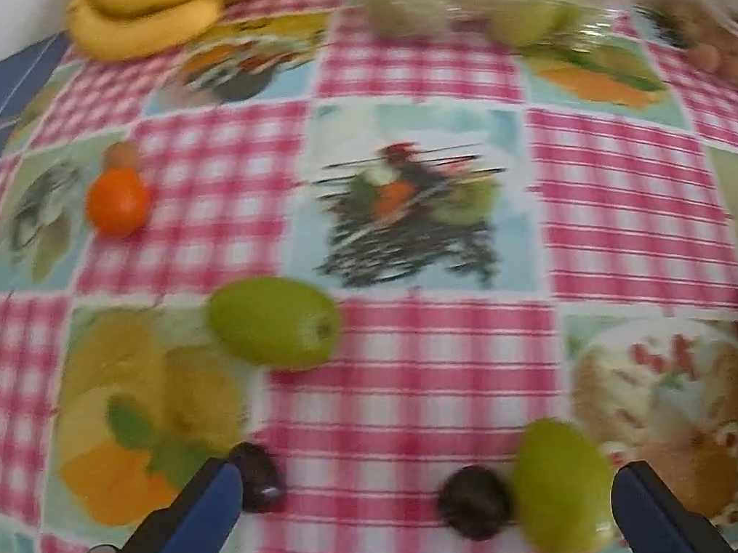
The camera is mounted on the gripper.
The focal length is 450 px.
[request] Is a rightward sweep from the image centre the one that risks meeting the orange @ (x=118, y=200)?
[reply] no
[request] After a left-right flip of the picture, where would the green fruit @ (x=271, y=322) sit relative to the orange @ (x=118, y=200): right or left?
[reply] left
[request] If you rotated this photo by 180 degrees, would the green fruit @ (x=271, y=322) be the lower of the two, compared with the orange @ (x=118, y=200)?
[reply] no
